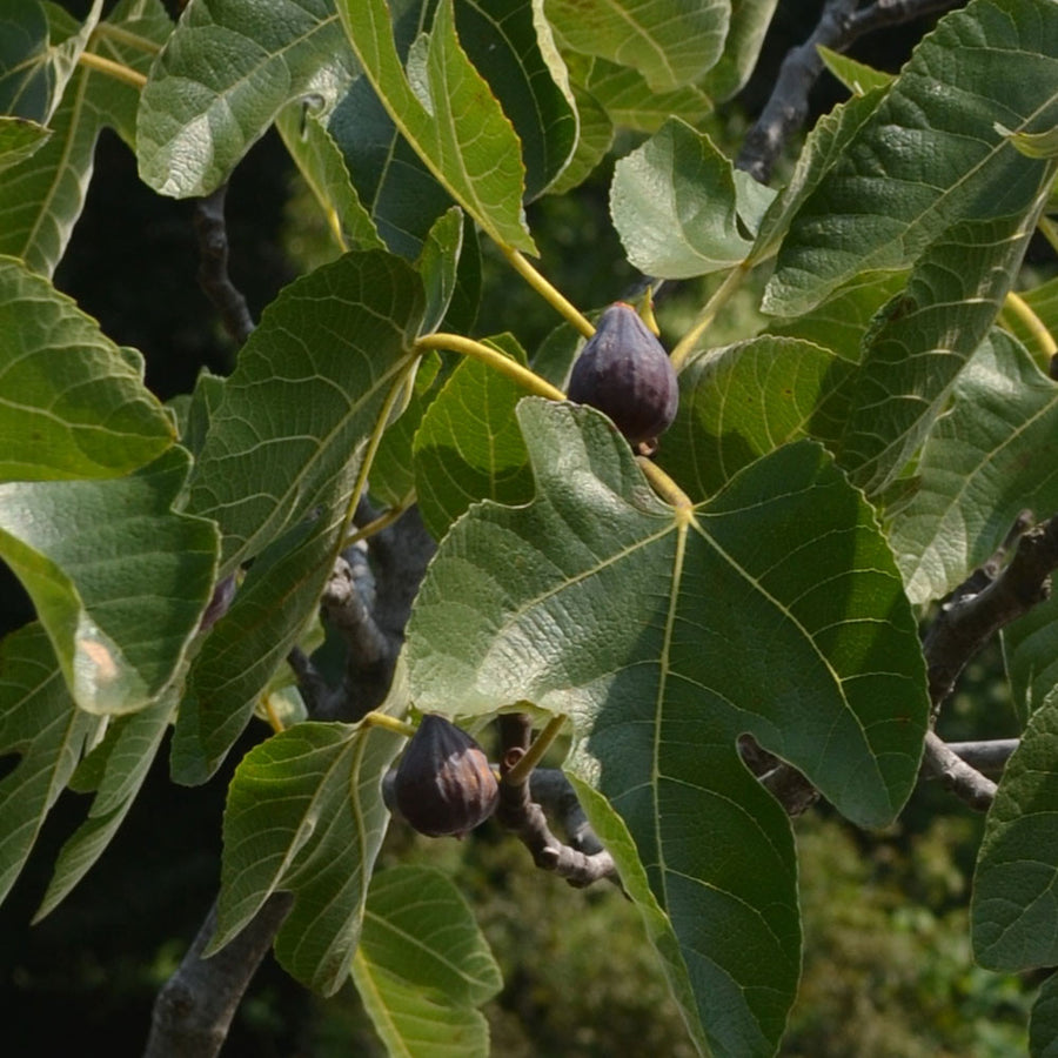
Operator: Compute the depth of the leaf stalk at (493,362) in camera coordinates. Measure in m.
Robot: 0.919 m.
Operator: Set the gripper width for the twig at (220,266): how wide is it in m?
Robot: 0.014 m.
Operator: Determine the physical width of the ripe fig at (627,375). Measure in m.
Robot: 0.035 m.
Operator: The ripe fig at (627,375) from the leaf stalk at (493,362), distance in m?
Robot: 0.052 m.
